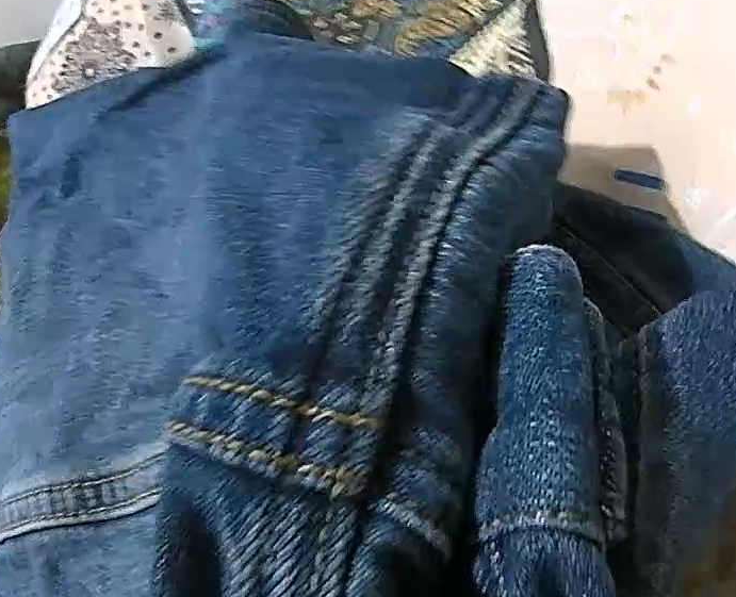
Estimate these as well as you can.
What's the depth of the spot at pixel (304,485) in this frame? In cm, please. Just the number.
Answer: 7.7
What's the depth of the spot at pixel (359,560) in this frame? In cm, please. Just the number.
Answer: 7.4
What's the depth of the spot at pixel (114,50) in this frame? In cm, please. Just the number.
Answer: 54.5
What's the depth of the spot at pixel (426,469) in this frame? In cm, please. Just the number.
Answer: 8.1
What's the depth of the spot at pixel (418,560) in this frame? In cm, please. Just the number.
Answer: 7.6
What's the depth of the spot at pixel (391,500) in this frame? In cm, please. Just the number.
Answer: 7.8
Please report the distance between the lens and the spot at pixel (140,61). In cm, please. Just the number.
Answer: 53.8
